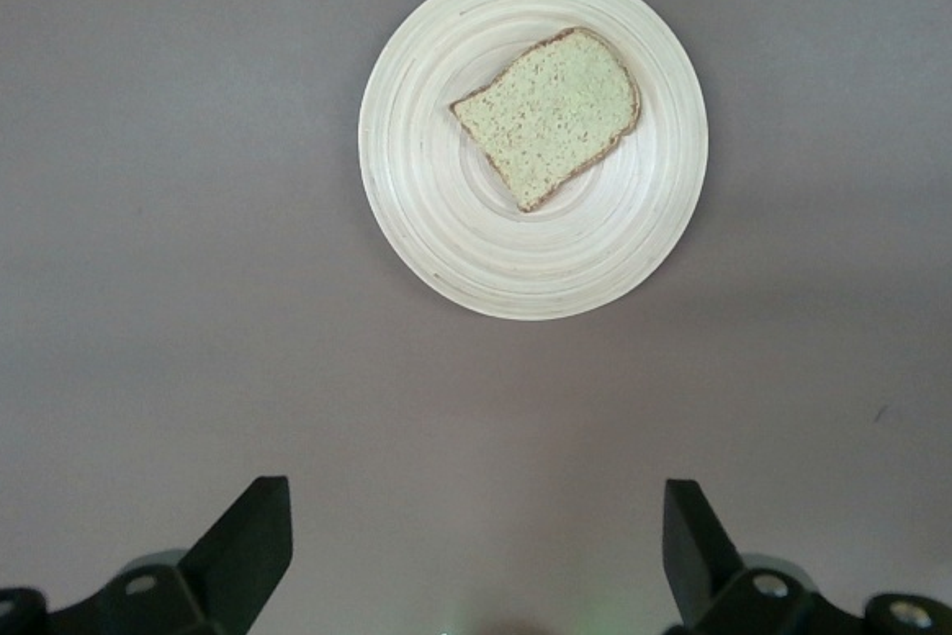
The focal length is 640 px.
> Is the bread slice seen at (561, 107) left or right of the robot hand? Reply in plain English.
For alignment with the bread slice seen at (561, 107), the direction of travel is right.
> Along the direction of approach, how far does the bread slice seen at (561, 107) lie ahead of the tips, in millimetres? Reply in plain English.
The approach depth from the fingertips to the bread slice seen at (561, 107) is about 399mm.
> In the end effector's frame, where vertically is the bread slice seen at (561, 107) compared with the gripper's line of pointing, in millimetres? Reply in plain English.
From the hand camera's perspective, the bread slice seen at (561, 107) is offset from the gripper centerline by 174mm up.
